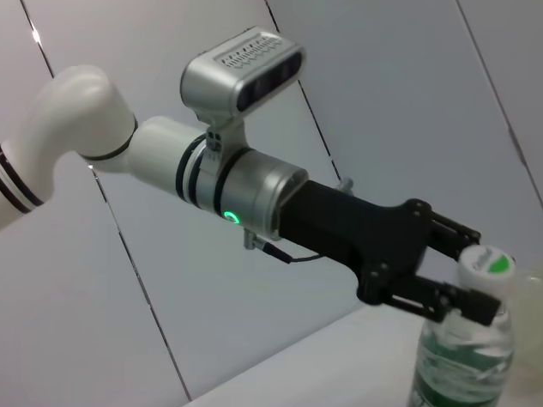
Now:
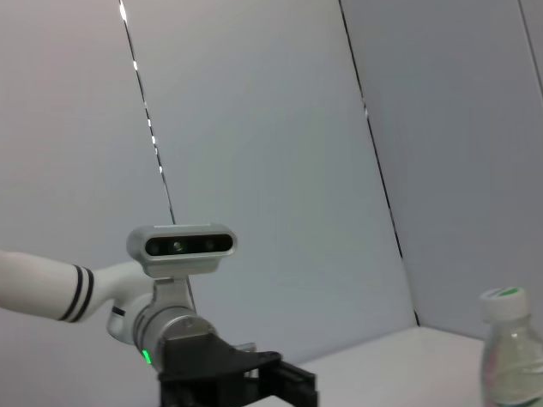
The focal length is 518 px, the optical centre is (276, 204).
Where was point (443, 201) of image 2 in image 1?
[391, 160]
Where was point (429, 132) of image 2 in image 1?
[365, 93]
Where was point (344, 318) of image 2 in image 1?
[312, 298]
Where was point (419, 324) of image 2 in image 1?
hidden
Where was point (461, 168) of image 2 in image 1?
[402, 123]
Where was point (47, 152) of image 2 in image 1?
out of view
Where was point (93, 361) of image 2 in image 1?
[52, 388]
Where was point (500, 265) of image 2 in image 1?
[456, 213]
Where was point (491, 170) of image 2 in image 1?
[431, 118]
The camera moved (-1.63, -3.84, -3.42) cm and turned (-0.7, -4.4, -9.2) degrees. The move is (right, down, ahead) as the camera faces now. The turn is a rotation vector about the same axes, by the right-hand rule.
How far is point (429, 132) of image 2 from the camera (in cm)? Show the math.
In image 1: (365, 93)
Lens distortion: small
Corrected for the turn = (365, 93) rotated by (0.7, 4.4, 9.2) degrees = (424, 104)
Parallax in y = 104 - 132 = -28 px
Pixels from centre = 104 - 204 = -100 px
Depth = (focal length * move down - pixels from centre * move ahead) / parallax = (518 * (-3.84) - (-100) * (-3.42)) / (-28) = (-1989.12 - 342) / (-28) = -2331.12 / (-28) = 83.3 cm
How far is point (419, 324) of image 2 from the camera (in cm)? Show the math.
In image 1: hidden, so can't triangulate
Depth by eye ~ 98.6 cm
